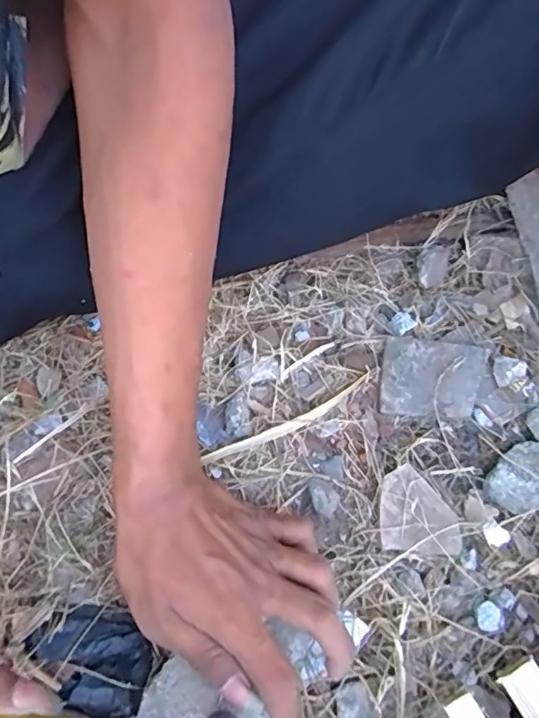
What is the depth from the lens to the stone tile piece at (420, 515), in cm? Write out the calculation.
Edge pixels: (406, 463), (406, 550)
Physical size across the view ≈ 5.6 cm
Size in pixels = 550 − 463 = 87 px
Focal length ≈ 520 px
Depth = focal length × physical size ÷ size in pixels = 520 × 5.6 ÷ 87 = 33.5 cm
